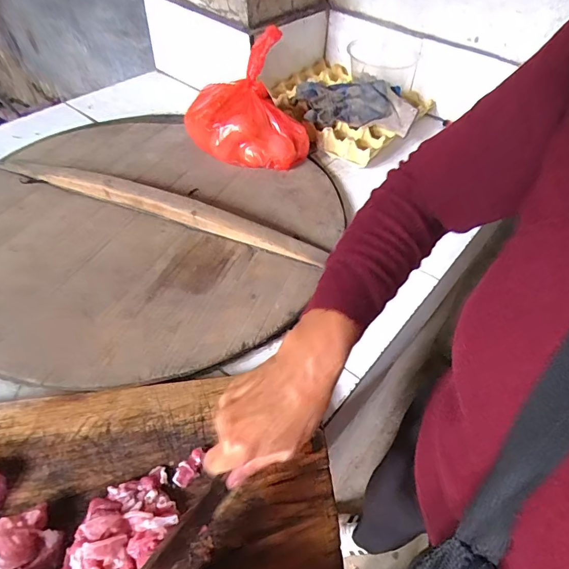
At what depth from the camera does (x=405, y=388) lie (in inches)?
48.17

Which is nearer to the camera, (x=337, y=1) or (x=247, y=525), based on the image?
(x=247, y=525)

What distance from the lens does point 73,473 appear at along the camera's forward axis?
39.3 centimetres

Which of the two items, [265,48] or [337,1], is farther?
[337,1]

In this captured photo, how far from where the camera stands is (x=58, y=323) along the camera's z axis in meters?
0.492

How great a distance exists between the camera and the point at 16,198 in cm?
65.8

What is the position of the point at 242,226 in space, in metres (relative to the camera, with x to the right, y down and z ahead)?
(-0.057, -0.081, 0.580)

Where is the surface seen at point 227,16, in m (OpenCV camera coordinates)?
(-0.103, -0.499, 0.790)

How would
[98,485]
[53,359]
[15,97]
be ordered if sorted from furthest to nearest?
[15,97], [53,359], [98,485]

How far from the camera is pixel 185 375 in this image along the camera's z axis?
45.7 centimetres

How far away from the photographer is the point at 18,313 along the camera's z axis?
1.625 feet

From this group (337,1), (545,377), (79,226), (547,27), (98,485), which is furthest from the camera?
(337,1)

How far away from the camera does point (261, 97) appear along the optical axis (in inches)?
27.48

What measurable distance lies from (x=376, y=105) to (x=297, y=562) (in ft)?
2.434

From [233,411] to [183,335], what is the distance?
218mm

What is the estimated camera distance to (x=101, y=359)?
0.458 meters

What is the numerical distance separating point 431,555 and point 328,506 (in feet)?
0.404

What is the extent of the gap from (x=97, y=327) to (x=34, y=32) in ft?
5.794

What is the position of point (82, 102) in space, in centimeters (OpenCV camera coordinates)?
(-40.5, -36.8, 87.9)

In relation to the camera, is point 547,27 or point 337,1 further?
point 337,1

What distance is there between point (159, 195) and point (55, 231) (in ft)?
0.503

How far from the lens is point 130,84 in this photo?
0.929 meters

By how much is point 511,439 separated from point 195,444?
11.93 inches
